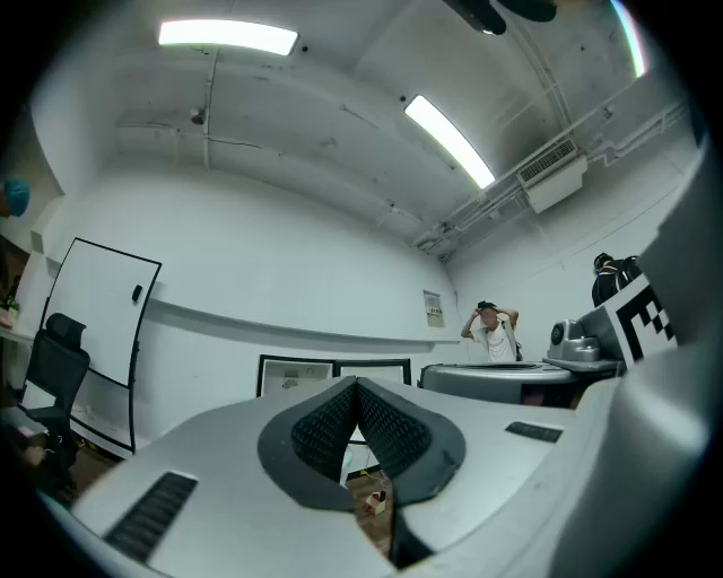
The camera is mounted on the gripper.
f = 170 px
Looking through the camera, the spot at pixel x=403, y=325 is about 1.97m away.
The spot at pixel x=445, y=273 lies at roughly 2.98m from the camera.
The spot at pixel x=382, y=180 and the spot at pixel x=490, y=239 sit about 2.00m from each other.
Seen from the camera, the spot at pixel x=382, y=180 lies at a depth of 1.95m.
